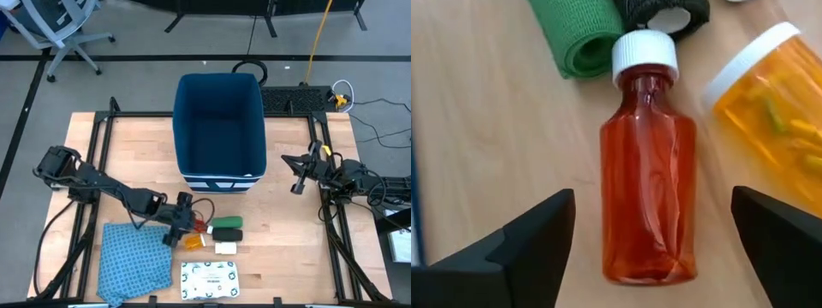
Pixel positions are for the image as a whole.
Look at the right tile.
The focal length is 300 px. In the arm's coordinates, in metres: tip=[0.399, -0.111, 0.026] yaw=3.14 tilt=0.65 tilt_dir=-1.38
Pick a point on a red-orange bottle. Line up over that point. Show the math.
Red-orange bottle: at (648, 197)
Going straight down, the gripper lands at: (651, 196)
Offset right in the picture ≈ -0.001 m
Offset up in the picture ≈ -0.001 m
Picture right, in the arm's axes = (cos(yaw), sin(yaw)) = (cos(3.14), sin(3.14)) = (-1.000, 0.002)
Picture up, in the arm's axes = (-sin(yaw), cos(yaw)) = (-0.002, -1.000)
Move = offset right * picture right + offset up * picture up = -0.001 * (-1.000, 0.002) + (-0.001) * (-0.002, -1.000) = (0.001, 0.001) m
New position = tip + move = (0.399, -0.111) + (0.001, 0.001) = (0.400, -0.110) m
Length of the move = sqrt(0.001^2 + 0.001^2) = 0.001 m
Lined up to begin with (within 0.02 m)? 0.001 < 0.02, so yes
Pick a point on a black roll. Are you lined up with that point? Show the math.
Black roll: at (659, 2)
Going straight down, the gripper lands at: (651, 196)
Offset right in the picture ≈ 0.006 m
Offset up in the picture ≈ 0.075 m
Picture right, in the arm's axes = (cos(yaw), sin(yaw)) = (cos(3.14), sin(3.14)) = (-1.000, 0.002)
Picture up, in the arm's axes = (-sin(yaw), cos(yaw)) = (-0.002, -1.000)
Move = offset right * picture right + offset up * picture up = 0.006 * (-1.000, 0.002) + 0.075 * (-0.002, -1.000) = (-0.006, -0.075) m
New position = tip + move = (0.399, -0.111) + (-0.006, -0.075) = (0.393, -0.186) m
Length of the move = sqrt((-0.006)^2 + (-0.075)^2) = 0.075 m
Lined up (within 0.02 m)? 0.075 >= 0.02, so no
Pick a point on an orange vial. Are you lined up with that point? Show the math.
Orange vial: at (806, 122)
Going straight down, the gripper lands at: (651, 196)
Offset right in the picture ≈ 0.054 m
Offset up in the picture ≈ 0.023 m
Picture right, in the arm's axes = (cos(yaw), sin(yaw)) = (cos(3.14), sin(3.14)) = (-1.000, 0.002)
Picture up, in the arm's axes = (-sin(yaw), cos(yaw)) = (-0.002, -1.000)
Move = offset right * picture right + offset up * picture up = 0.054 * (-1.000, 0.002) + 0.023 * (-0.002, -1.000) = (-0.054, -0.023) m
New position = tip + move = (0.399, -0.111) + (-0.054, -0.023) = (0.345, -0.134) m
Length of the move = sqrt((-0.054)^2 + (-0.023)^2) = 0.059 m
Lined up (within 0.02 m)? 0.059 >= 0.02, so no
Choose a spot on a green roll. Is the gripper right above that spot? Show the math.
Green roll: at (575, 21)
Going straight down, the gripper lands at: (651, 196)
Offset right in the picture ≈ -0.029 m
Offset up in the picture ≈ 0.072 m
Picture right, in the arm's axes = (cos(yaw), sin(yaw)) = (cos(3.14), sin(3.14)) = (-1.000, 0.002)
Picture up, in the arm's axes = (-sin(yaw), cos(yaw)) = (-0.002, -1.000)
Move = offset right * picture right + offset up * picture up = -0.029 * (-1.000, 0.002) + 0.072 * (-0.002, -1.000) = (0.029, -0.072) m
New position = tip + move = (0.399, -0.111) + (0.029, -0.072) = (0.428, -0.183) m
Length of the move = sqrt(0.029^2 + (-0.072)^2) = 0.078 m
Lined up (within 0.02 m)? 0.078 >= 0.02, so no
